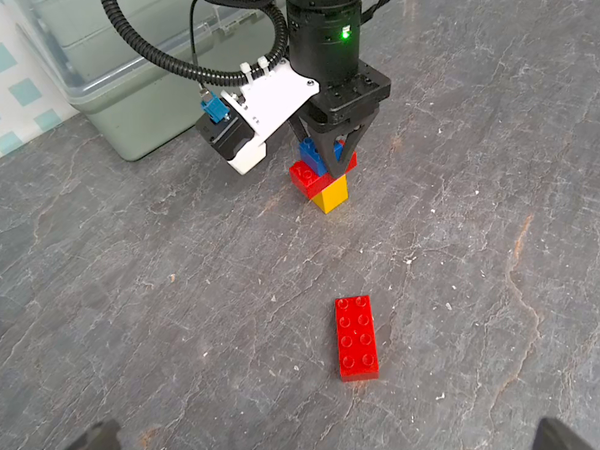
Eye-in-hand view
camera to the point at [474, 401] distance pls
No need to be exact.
around 32 cm
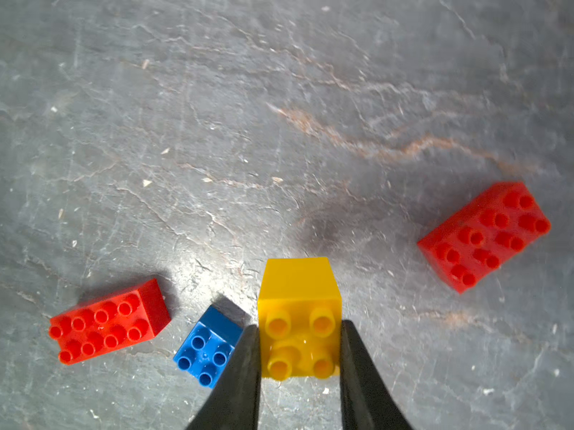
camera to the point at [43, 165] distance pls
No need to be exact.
around 17 cm
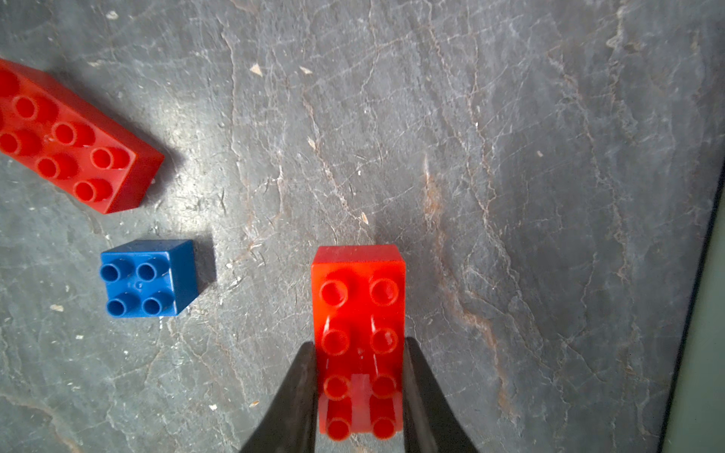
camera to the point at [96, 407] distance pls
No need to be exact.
around 15 cm
